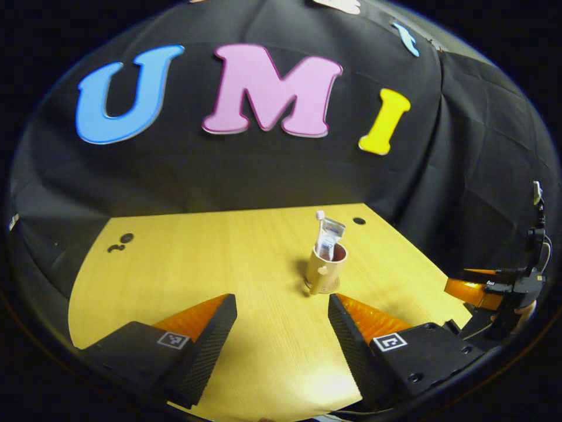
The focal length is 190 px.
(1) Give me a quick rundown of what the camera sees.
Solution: A fisheye view of a light wood tabletop with a small tan cup on it, holding something whitish and silvery. Behind it is black cloth with big colored letters, and black and orange gripper fingers reach in from the bottom. Another similar black and orange device shows at the right edge.
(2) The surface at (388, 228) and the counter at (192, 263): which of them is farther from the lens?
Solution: surface at (388, 228)
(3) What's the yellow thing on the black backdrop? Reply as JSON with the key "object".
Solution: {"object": "letter I"}
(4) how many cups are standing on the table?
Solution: Just one
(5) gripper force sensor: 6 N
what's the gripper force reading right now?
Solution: 6 N
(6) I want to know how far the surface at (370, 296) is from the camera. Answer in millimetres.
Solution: 389
